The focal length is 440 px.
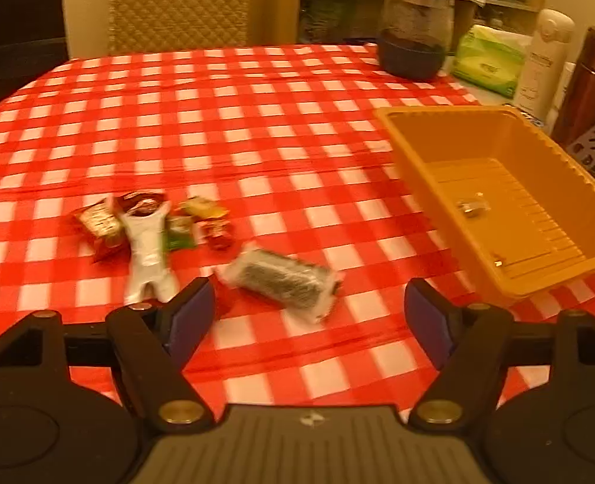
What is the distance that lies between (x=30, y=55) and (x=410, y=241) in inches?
118.60

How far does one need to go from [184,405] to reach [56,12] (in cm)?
324.5

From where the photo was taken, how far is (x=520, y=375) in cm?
30.5

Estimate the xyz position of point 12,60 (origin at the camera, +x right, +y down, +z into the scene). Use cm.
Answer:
(-194.0, -113.6, 232.3)

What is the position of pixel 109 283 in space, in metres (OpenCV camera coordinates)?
(-0.158, 0.039, 0.350)

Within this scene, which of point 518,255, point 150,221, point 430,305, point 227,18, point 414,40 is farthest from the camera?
point 227,18

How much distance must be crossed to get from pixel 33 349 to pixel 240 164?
41.2 centimetres

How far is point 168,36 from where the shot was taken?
117.1 cm

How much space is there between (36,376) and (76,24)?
1.593 metres

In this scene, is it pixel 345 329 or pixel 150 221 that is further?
pixel 150 221

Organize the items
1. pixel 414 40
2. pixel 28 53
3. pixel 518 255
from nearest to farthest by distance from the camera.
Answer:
pixel 518 255, pixel 414 40, pixel 28 53

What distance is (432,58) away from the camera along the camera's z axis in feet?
2.162

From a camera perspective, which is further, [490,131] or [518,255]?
[490,131]

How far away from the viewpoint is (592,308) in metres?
0.362

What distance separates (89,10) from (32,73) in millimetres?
1338

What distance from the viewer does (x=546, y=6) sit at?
1186 millimetres

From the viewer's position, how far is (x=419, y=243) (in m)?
0.416

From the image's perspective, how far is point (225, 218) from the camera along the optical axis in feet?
1.374

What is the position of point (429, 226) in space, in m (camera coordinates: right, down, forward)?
(0.133, -0.013, 0.434)

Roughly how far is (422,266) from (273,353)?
0.534ft

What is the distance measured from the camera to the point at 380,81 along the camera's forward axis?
0.671 meters

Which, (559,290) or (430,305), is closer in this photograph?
(430,305)

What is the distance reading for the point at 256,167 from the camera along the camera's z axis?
0.477 m
